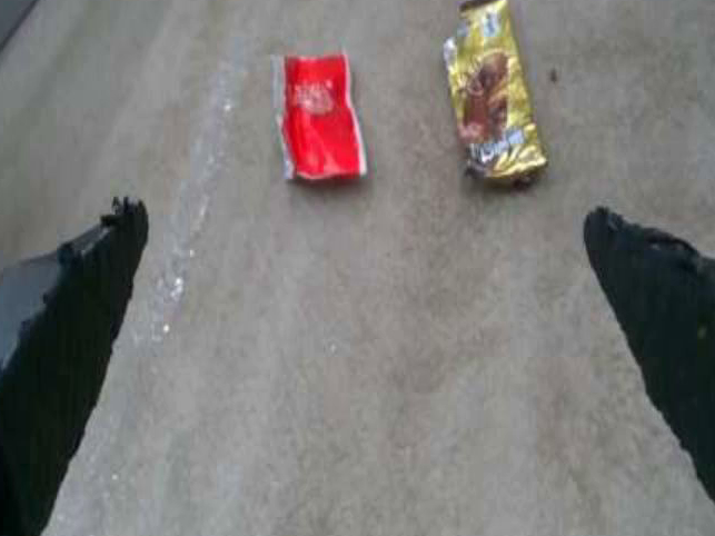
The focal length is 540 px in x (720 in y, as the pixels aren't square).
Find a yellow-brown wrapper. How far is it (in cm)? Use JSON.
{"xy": [494, 89], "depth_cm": 55.4}
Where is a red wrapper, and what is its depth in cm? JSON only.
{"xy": [323, 115], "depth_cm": 57.3}
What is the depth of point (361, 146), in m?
0.55
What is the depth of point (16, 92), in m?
0.87
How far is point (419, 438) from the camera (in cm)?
41.5
